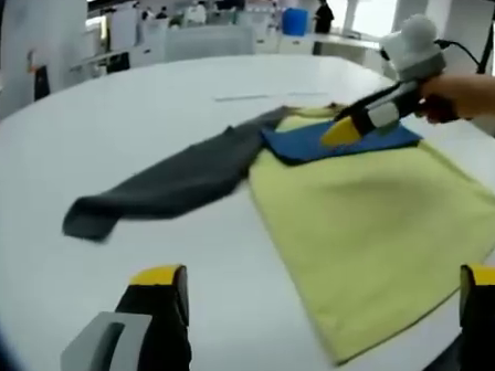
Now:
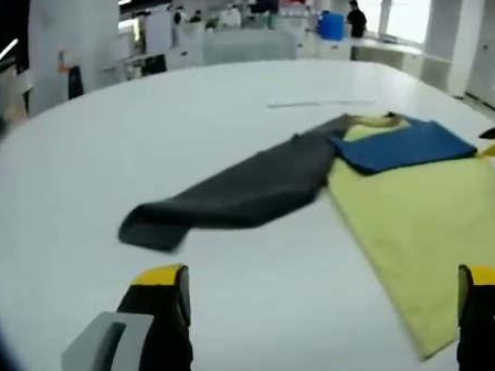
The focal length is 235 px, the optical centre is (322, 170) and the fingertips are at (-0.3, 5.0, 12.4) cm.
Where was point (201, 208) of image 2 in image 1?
[131, 199]
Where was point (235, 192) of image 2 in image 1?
[162, 184]
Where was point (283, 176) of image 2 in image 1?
[208, 167]
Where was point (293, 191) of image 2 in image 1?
[213, 182]
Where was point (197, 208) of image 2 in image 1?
[127, 199]
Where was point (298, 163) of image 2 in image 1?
[225, 155]
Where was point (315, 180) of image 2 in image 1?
[238, 171]
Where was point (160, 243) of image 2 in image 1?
[94, 233]
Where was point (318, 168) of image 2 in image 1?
[243, 159]
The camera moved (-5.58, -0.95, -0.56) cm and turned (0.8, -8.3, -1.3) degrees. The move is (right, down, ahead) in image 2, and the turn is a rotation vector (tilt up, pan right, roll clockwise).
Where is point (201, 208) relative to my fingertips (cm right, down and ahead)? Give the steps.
Same point in image 1: (131, 199)
Lens distortion: too large to triangulate
Depth by eye ≈ 23.7 cm
Right of the camera ≈ -13.6 cm
Down from the camera ≈ 4.2 cm
Offset = (right, down, depth) - fingertips = (-13.6, 4.2, 23.7) - (-0.3, 5.0, 12.4) = (-13.3, -0.8, 11.3) cm
If I closed now, would that point be between the fingertips? no
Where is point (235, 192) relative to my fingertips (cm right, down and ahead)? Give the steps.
Same point in image 1: (162, 184)
Lens distortion: too large to triangulate
Depth by eye ≈ 27.3 cm
Right of the camera ≈ -10.6 cm
Down from the camera ≈ 2.7 cm
Offset = (right, down, depth) - fingertips = (-10.6, 2.7, 27.3) - (-0.3, 5.0, 12.4) = (-10.3, -2.3, 14.9) cm
If I closed now, would that point be between the fingertips? no
